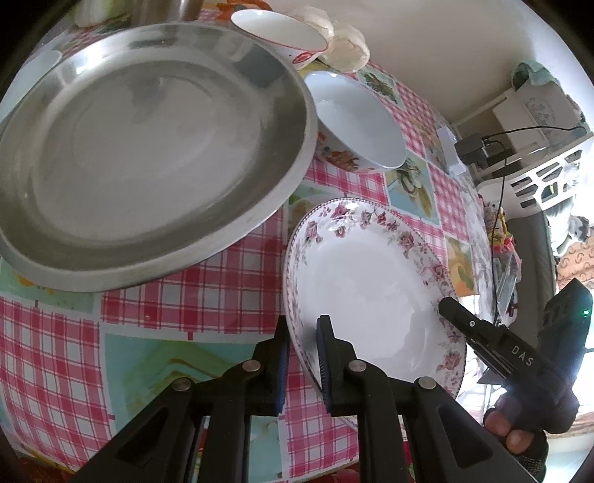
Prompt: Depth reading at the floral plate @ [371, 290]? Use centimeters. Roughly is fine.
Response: 18

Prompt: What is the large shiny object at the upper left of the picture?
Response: It is a wide, shallow, round metal pan.

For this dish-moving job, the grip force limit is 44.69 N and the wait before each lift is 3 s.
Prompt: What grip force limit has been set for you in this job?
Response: The grip force limit is 44.69 N.

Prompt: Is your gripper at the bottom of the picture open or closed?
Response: Your gripper is open, with a gap between its jaws.

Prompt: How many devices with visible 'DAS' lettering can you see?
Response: Just one

